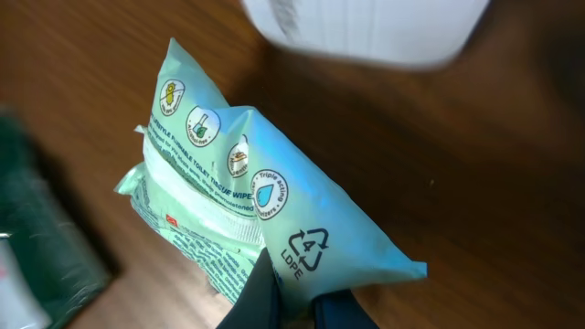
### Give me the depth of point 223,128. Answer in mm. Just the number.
99

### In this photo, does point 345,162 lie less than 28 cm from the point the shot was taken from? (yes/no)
Yes.

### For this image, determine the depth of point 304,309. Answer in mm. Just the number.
70

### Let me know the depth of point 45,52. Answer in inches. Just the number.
7.5

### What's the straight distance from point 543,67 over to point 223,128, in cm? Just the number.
13.1

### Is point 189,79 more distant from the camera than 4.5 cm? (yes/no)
Yes.

